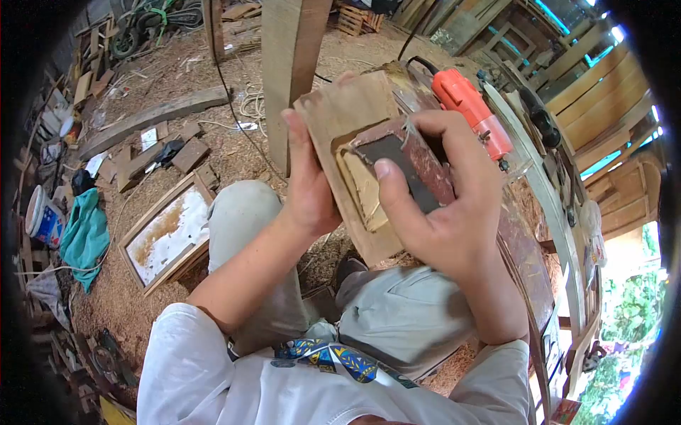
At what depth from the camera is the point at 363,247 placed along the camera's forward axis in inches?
8.07

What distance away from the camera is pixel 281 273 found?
0.802 feet

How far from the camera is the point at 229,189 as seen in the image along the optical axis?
0.304 m

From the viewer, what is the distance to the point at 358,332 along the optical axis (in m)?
0.379

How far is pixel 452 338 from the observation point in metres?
0.270

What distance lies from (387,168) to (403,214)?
32 mm

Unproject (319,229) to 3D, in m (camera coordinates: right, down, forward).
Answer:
(-0.025, 0.010, 0.226)

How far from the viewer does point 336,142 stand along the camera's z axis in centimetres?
15.9

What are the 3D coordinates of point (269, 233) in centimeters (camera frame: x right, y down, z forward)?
(-8.0, 1.6, 22.5)

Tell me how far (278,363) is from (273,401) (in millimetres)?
88

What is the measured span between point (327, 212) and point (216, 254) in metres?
0.212

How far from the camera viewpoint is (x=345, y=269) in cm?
77.7

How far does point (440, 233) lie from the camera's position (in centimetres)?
13.7

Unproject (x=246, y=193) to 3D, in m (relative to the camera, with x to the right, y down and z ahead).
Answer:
(-0.145, -0.038, 0.301)

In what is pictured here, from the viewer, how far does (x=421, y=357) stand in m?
0.289
